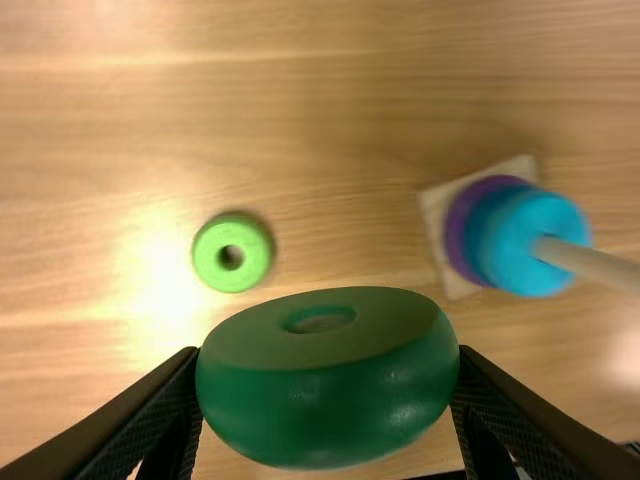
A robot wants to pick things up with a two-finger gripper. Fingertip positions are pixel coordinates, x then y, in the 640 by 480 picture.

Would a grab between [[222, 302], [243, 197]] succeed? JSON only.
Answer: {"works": true}

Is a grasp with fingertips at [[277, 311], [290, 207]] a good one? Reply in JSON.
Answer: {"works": false, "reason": "slips"}

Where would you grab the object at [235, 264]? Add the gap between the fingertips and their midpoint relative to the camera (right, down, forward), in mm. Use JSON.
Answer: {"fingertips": [[180, 232], [281, 269]], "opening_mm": 73, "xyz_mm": [-63, 9, 270]}

